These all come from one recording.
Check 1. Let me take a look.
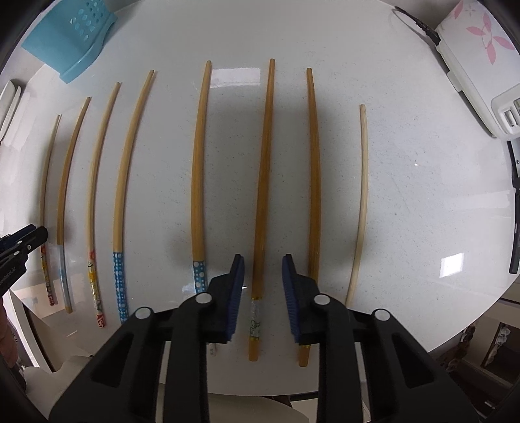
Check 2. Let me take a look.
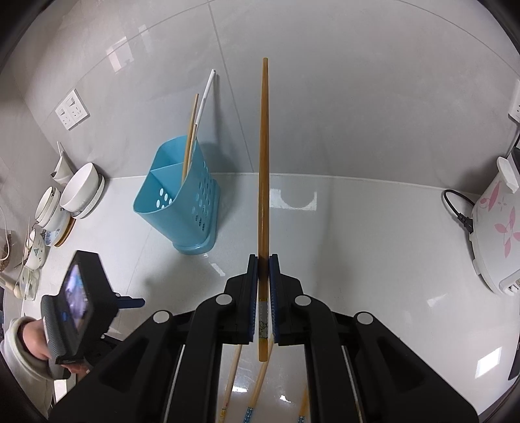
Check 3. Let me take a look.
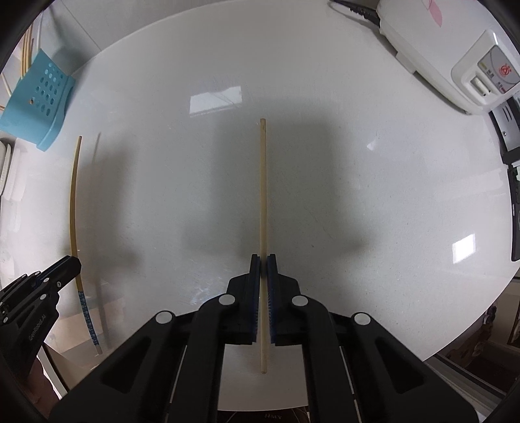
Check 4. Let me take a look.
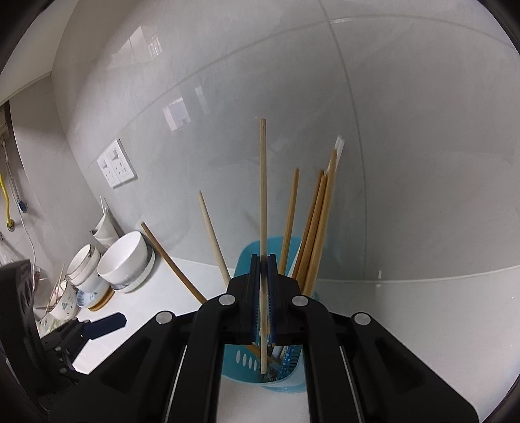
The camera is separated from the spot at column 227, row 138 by 21.5 cm.
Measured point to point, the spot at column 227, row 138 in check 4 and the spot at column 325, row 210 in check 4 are 13.8 cm apart.
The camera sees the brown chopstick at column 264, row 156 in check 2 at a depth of 12.8 cm.
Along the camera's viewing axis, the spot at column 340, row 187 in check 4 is 20.0 cm out.
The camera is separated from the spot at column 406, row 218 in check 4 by 18.6 cm.
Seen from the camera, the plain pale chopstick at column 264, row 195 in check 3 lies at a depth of 14.5 cm.
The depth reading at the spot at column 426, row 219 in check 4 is 17.4 cm.
